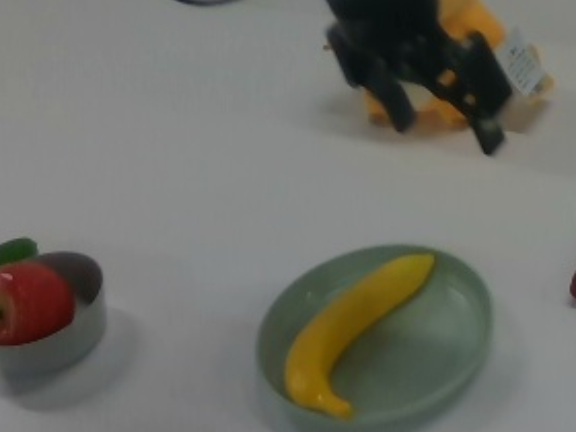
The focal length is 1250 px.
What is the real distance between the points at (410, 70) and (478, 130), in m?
0.067
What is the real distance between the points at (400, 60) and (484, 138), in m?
0.086
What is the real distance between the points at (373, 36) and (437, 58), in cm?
4.9
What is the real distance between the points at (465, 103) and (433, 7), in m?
0.074
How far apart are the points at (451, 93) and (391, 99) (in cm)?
9.1
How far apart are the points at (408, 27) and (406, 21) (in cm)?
0.5
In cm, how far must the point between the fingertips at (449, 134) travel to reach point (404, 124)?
4.3
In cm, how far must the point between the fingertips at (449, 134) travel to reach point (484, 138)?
5.2
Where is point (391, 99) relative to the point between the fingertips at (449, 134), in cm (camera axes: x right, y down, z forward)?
-4.5, -2.7, 0.9
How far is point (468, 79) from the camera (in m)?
0.861
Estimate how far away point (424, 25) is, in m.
0.862
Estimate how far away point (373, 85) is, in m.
0.948
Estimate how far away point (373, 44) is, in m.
0.860
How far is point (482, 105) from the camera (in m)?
0.873
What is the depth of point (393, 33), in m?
0.854
